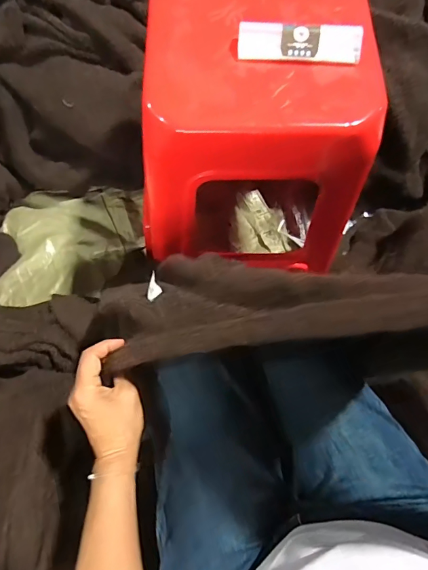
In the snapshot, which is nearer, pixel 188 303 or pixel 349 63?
pixel 188 303

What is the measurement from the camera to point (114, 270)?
922 mm

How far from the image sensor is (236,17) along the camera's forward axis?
53.3 centimetres

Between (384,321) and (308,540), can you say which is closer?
(384,321)

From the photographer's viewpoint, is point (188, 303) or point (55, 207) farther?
point (55, 207)

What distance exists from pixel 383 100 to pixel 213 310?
13.87 inches

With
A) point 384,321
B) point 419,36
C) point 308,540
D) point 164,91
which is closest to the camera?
point 384,321

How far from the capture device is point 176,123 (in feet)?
1.623

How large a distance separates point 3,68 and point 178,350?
2.560 ft

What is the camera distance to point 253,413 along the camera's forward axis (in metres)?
0.468

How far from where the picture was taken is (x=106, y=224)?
3.183 ft

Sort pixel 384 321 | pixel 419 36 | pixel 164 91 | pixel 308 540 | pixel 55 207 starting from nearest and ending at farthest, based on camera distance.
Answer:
pixel 384 321, pixel 308 540, pixel 164 91, pixel 419 36, pixel 55 207

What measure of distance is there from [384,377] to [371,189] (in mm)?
556

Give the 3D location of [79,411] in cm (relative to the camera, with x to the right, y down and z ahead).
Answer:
(-13.9, 13.0, 41.9)

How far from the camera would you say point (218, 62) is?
49.7cm

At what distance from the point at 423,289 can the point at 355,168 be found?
0.357 metres

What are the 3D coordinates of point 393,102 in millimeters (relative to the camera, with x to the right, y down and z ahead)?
(347, -354, 756)

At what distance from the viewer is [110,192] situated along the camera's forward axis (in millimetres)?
980

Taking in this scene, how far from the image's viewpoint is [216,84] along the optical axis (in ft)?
1.607

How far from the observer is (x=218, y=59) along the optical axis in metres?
0.498

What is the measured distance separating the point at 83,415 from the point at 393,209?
2.817 ft

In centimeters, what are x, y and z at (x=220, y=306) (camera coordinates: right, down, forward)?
(0.6, 1.9, 36.6)

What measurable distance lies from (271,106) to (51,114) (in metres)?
0.550
